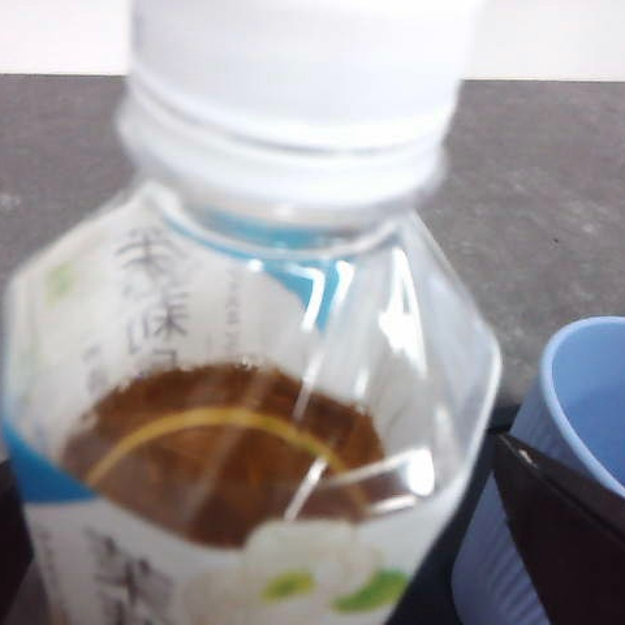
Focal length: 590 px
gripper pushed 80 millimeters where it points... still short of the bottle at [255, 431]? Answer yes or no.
no
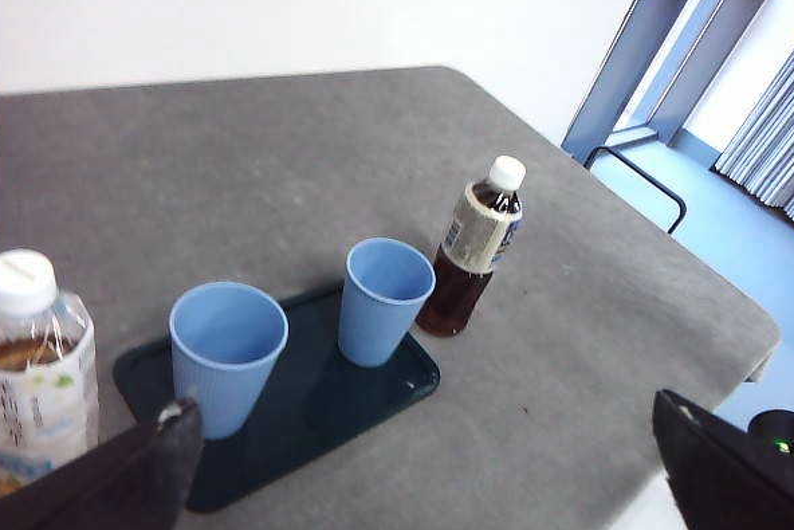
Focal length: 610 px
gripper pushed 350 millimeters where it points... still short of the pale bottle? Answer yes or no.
no
